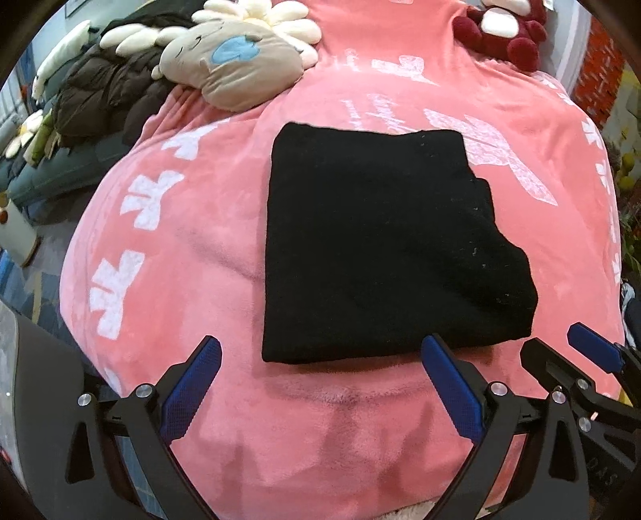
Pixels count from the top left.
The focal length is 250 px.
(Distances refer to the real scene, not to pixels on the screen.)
**What's the spatial distance between the spot at pixel (463,311) and the spot at pixel (304,137)?**
The distance is about 23.6 centimeters.

**What's the spatial distance between the grey plush cushion at (236,67) and the spot at pixel (413,288)?**
The distance is about 58.0 centimeters.

**What's the spatial distance between the pink blanket at (180,280) and the black garment at (381,248)?**
The distance is about 19.5 centimeters.

**What's the spatial distance between the spot at pixel (464,266) and the spot at pixel (364,227)?**
The distance is about 7.7 centimeters.

**What's the spatial distance between the spot at pixel (194,186) and the spot at pixel (364,264)?**
The distance is about 27.1 centimeters.

**Looking at this photo, what's the depth of the spot at pixel (464,266)?**
I'd estimate 15.0 centimeters.

**How far away does the black garment at (381,248) sit from the point where this was shot?**
It's about 16.7 centimeters away.

